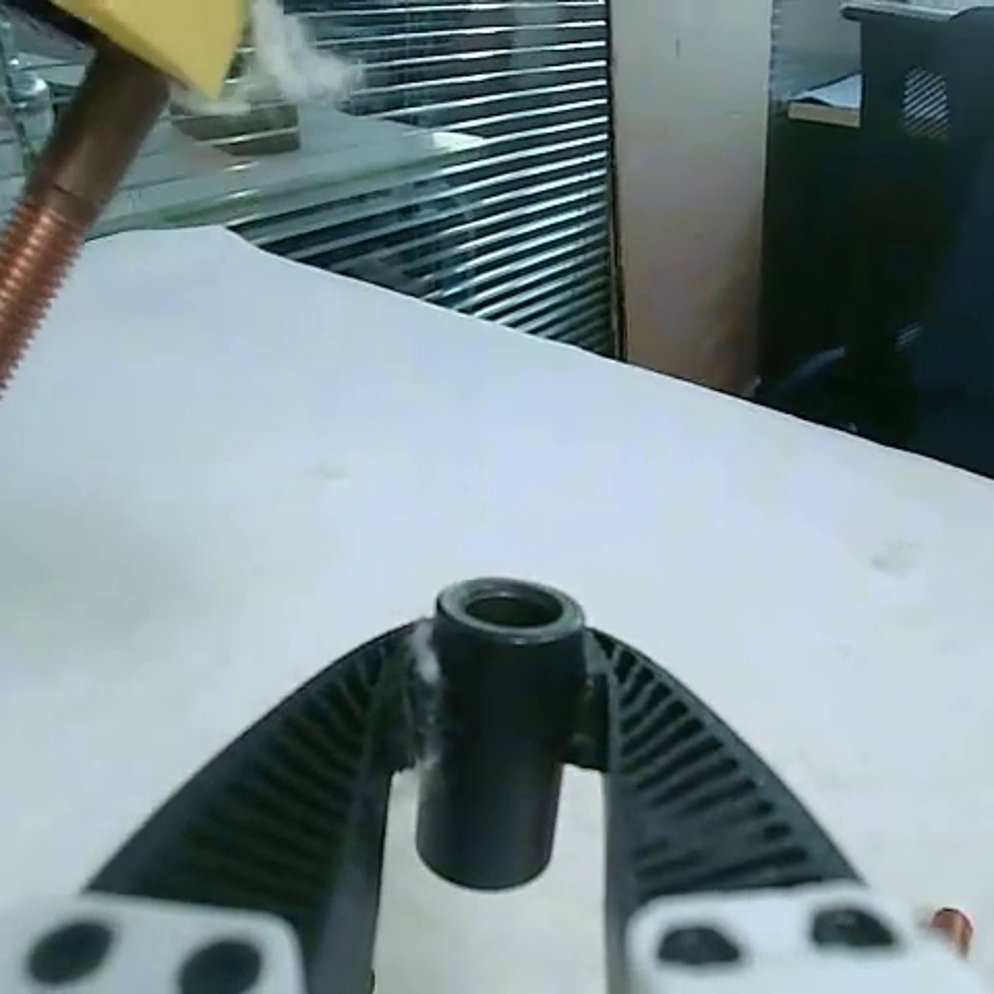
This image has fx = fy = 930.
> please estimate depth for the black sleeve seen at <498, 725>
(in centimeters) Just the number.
11.8
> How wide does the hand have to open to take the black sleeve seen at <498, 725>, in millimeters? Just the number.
20
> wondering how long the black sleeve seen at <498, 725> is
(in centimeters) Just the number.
4.1
